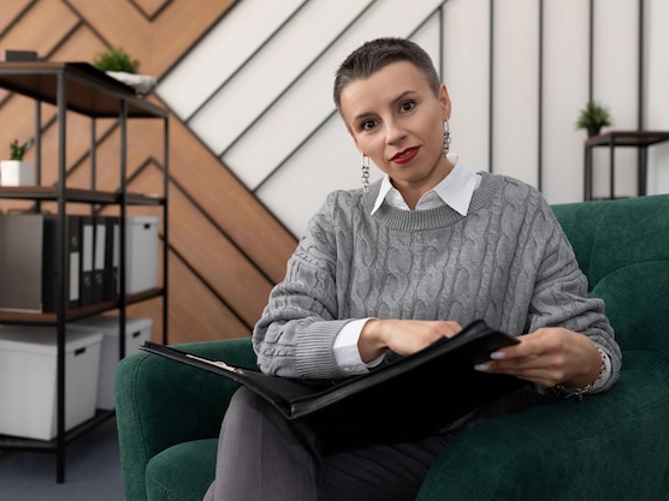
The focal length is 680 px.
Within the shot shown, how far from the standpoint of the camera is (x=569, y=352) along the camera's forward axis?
0.86 meters

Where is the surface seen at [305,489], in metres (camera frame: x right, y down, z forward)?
(-0.04, 0.32, 0.90)

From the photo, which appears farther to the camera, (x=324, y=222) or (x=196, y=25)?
(x=196, y=25)

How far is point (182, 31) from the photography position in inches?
130

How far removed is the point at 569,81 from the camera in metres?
3.16

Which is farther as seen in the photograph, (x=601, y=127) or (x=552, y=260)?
(x=601, y=127)

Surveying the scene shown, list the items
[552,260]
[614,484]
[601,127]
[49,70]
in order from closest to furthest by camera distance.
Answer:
[614,484] < [552,260] < [49,70] < [601,127]

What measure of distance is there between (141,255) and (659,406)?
210 cm

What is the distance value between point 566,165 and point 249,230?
1533mm

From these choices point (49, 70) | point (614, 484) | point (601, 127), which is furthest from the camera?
point (601, 127)

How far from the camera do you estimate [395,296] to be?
44.5 inches

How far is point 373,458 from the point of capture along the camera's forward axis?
39.4 inches

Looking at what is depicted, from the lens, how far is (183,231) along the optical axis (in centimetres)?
331

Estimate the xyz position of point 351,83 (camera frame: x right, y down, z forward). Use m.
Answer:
(0.03, -0.28, 1.12)

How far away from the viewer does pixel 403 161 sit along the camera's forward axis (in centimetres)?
112

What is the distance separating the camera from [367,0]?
3.23m

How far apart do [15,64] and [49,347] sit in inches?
34.0

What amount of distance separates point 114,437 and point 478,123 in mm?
2080

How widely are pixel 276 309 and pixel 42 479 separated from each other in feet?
4.57

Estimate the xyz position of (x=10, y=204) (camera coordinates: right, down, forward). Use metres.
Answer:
(-1.59, -0.22, 3.36)

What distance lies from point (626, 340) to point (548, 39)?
7.57 ft

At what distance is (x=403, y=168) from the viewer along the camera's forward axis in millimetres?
1128

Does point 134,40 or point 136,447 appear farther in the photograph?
point 134,40
